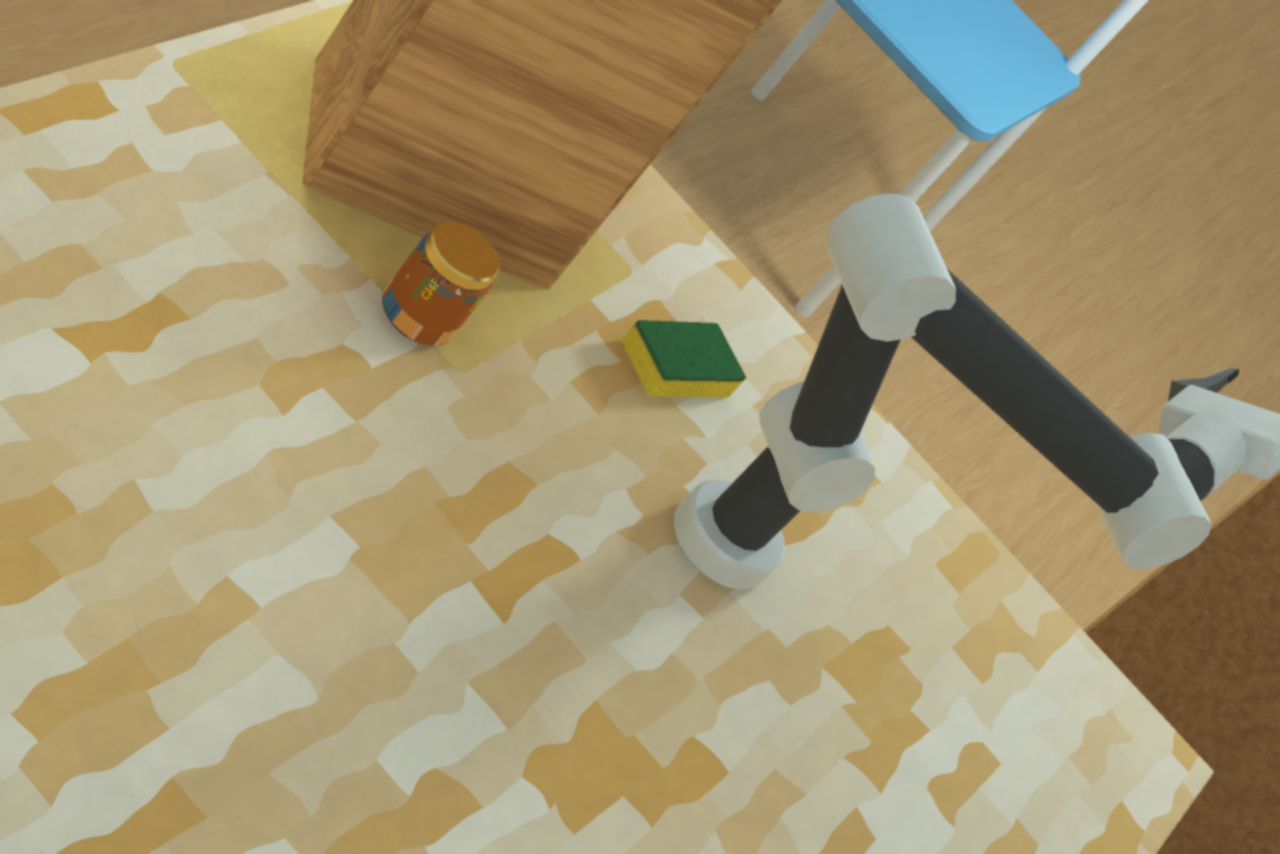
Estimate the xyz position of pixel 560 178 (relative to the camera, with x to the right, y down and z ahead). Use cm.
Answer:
(-7.4, -23.1, 207.5)

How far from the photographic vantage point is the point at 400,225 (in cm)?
211.0

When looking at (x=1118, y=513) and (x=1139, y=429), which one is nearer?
(x=1118, y=513)

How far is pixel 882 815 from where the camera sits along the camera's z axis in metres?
1.979

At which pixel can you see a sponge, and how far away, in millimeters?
[683,359], 2176 millimeters

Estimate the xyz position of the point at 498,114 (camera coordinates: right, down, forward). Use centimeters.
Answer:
(-12.8, -28.3, 201.7)

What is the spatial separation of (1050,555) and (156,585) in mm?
2165

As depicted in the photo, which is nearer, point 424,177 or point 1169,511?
point 1169,511

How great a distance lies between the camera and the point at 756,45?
4089 millimetres

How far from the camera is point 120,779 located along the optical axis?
5.126 feet

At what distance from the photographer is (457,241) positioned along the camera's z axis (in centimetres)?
198.7

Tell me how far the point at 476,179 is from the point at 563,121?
106 mm

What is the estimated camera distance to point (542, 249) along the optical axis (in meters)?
2.138

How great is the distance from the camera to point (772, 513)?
2.010 meters

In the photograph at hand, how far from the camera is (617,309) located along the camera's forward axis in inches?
87.56

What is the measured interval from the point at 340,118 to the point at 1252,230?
318.5 cm

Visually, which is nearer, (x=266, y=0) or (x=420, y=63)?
(x=420, y=63)

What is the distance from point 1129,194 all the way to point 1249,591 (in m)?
1.788
